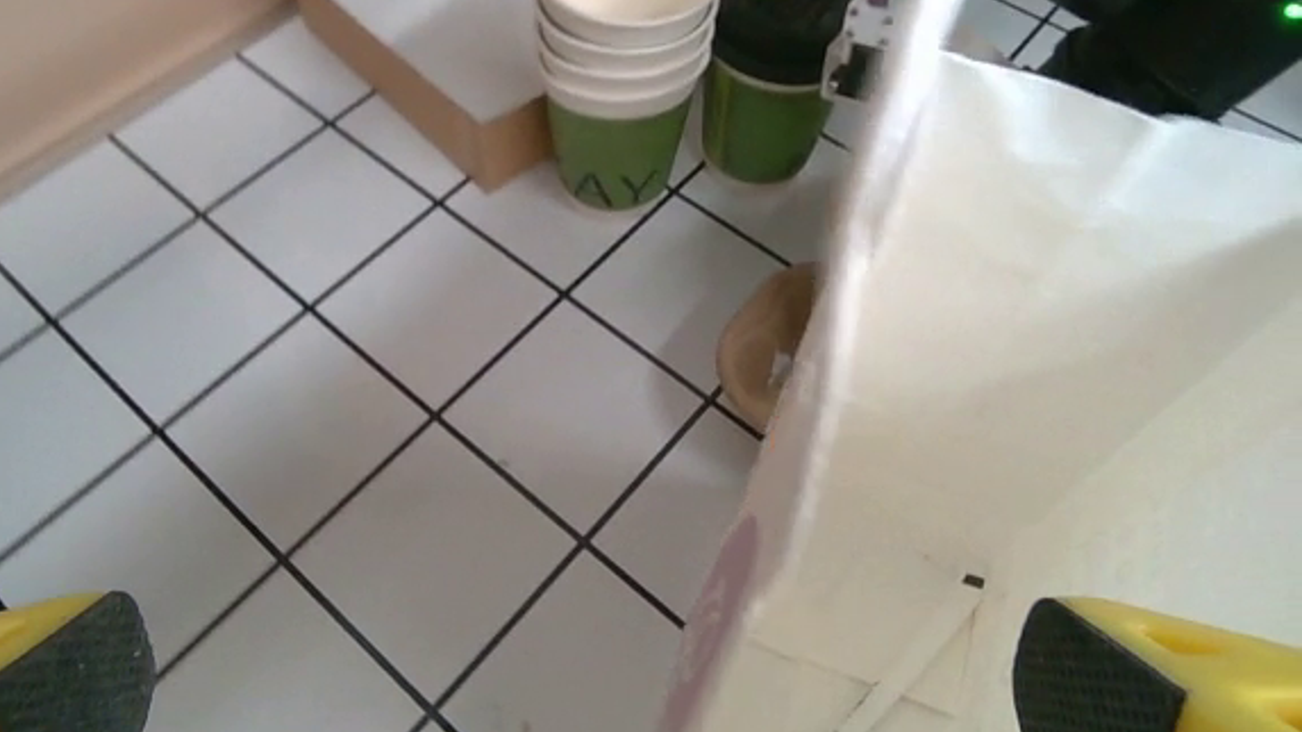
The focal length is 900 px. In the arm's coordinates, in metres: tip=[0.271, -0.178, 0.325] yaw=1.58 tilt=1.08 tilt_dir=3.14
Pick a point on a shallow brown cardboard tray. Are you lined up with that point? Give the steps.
Shallow brown cardboard tray: at (507, 146)
Spot straight below the gripper: below the picture
Gap right in the picture ~ -0.037 m
Gap up in the picture ~ 0.354 m
Picture right, in the arm's axes = (cos(yaw), sin(yaw)) = (cos(1.58), sin(1.58)) = (-0.009, 1.000)
Picture up, in the arm's axes = (-sin(yaw), cos(yaw)) = (-1.000, -0.009)
Move = gap right * picture right + gap up * picture up = -0.037 * (-0.009, 1.000) + 0.354 * (-1.000, -0.009) = (-0.354, -0.040) m
Goal = tip + move = (0.271, -0.178) + (-0.354, -0.040) = (-0.083, -0.218) m
Length of the move = sqrt((-0.354)**2 + (-0.040)**2) = 0.356 m
Lined up (within 0.02 m)? 0.356 >= 0.02, so no
